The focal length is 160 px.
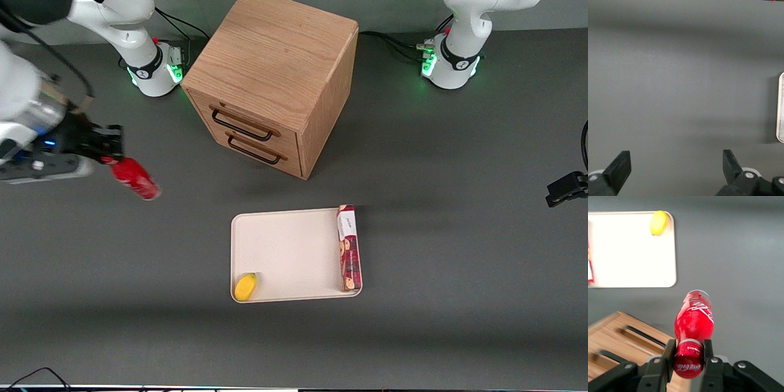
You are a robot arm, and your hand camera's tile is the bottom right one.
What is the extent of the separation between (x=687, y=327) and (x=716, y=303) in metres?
0.46

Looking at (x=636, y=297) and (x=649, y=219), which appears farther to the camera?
(x=636, y=297)

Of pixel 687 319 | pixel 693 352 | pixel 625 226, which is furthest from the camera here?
pixel 625 226

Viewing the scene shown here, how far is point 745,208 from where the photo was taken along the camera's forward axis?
1.720 ft

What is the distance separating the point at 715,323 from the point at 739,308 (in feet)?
0.37

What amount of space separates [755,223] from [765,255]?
11.7 centimetres

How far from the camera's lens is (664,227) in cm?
54.1

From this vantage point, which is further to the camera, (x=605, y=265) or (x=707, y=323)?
(x=605, y=265)

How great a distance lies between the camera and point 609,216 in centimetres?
57.2

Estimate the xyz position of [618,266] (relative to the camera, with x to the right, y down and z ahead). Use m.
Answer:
(-0.251, -0.102, 0.607)

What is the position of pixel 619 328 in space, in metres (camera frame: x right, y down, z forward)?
(-0.224, 0.116, 0.545)

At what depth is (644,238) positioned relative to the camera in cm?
57.6

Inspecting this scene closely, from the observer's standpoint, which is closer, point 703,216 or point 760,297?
point 703,216

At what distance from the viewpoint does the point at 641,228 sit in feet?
1.87

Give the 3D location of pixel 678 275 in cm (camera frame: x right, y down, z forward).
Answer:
(-2.8, -7.0, 59.5)

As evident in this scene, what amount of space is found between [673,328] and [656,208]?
0.45m

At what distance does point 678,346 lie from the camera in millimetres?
140

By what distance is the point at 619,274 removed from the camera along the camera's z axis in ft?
2.01

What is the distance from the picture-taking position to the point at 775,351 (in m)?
0.63

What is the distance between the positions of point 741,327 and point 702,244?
14.09 inches

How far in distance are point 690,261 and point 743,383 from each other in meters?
0.52

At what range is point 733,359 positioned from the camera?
2.131 ft

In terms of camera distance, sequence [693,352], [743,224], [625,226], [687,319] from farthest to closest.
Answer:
[625,226] → [743,224] → [687,319] → [693,352]
